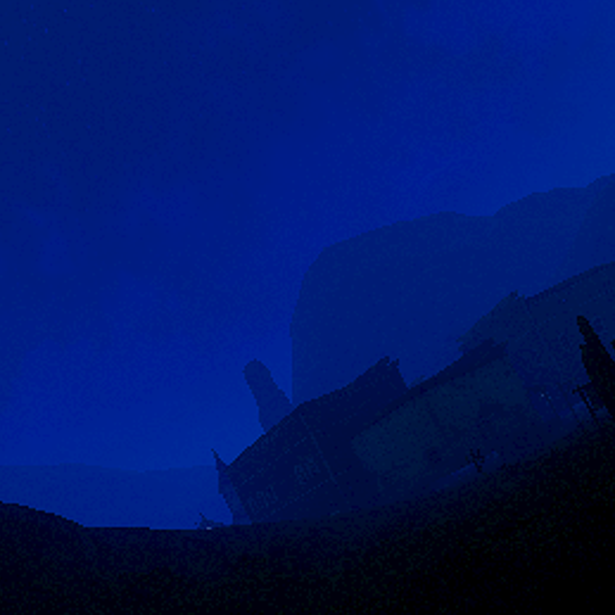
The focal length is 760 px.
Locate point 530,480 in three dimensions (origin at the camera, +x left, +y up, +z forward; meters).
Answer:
(-8.16, -6.36, 26.93)

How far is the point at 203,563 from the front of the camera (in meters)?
35.0

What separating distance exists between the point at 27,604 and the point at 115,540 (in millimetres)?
15482

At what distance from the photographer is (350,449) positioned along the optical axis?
63167mm

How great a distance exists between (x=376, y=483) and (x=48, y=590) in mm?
39789

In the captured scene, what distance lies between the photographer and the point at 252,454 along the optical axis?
6954 centimetres

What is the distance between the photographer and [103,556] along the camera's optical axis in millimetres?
34562

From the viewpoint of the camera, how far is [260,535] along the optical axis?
43.1 m

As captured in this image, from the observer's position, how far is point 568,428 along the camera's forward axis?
53274 millimetres

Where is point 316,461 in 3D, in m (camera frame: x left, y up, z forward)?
(-0.86, -13.05, 62.25)

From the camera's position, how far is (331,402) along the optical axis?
64.6 meters

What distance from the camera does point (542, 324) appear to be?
71536 mm

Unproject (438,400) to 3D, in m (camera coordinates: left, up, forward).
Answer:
(-9.50, -6.93, 54.77)

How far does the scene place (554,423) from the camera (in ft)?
196
